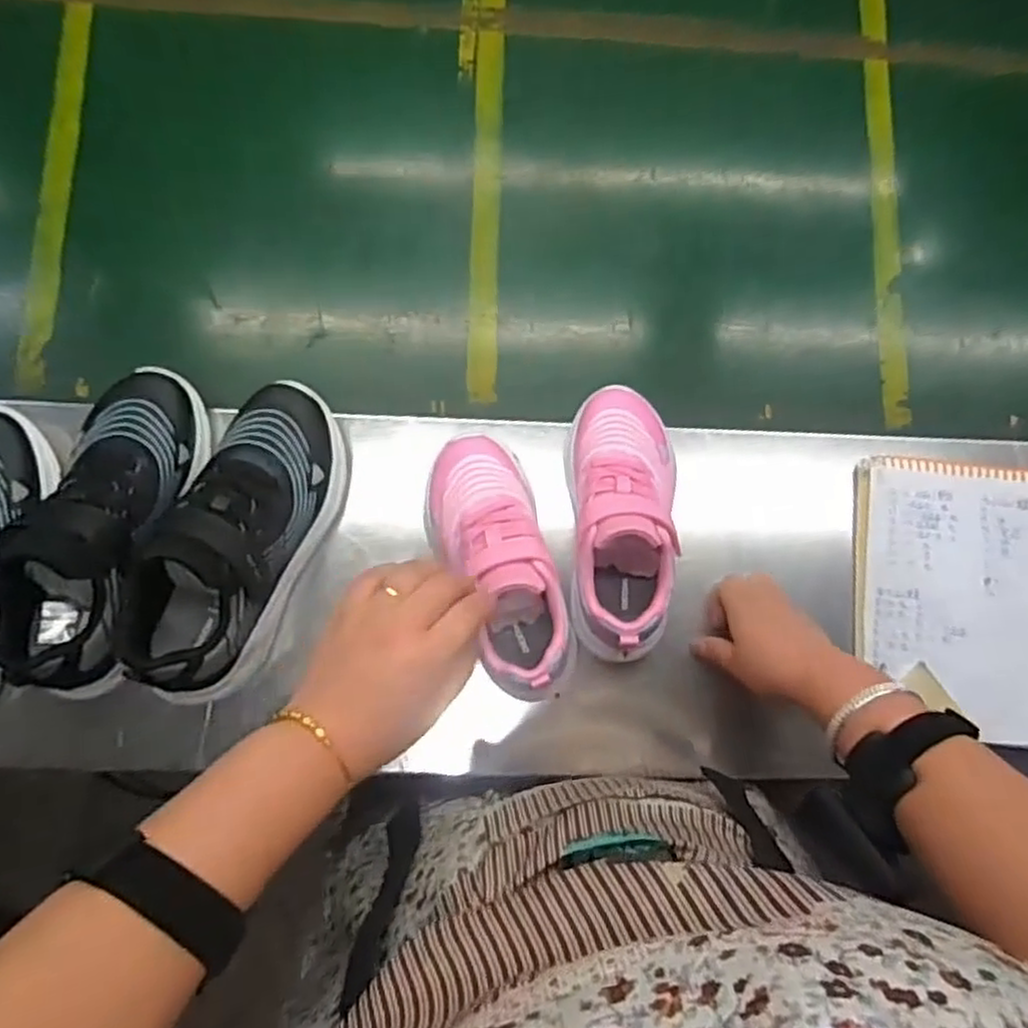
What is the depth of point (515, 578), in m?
0.480
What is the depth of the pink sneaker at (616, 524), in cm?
53.4
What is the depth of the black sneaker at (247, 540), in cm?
50.0
